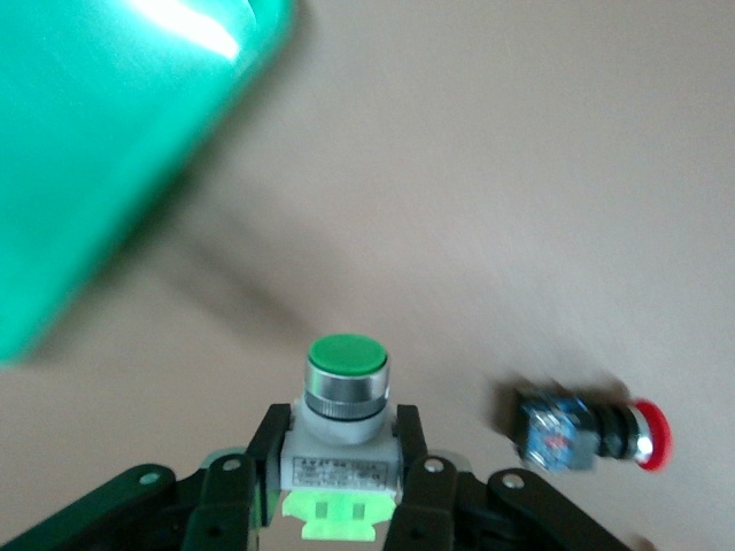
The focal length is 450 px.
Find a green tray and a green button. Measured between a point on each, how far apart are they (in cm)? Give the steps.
Green tray: at (116, 86), depth ≈ 21.4 cm
Green button: at (338, 355), depth ≈ 13.9 cm
Difference in the image plane ≈ 16.3 cm
Depth difference = 21.4 - 13.9 = 7.5 cm
Distance = √(difference in the image plane² + depth difference²) = √(16.3² + 7.5²) = 17.9 cm
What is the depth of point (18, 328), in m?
0.21
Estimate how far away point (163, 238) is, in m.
0.23
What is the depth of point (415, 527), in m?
0.09
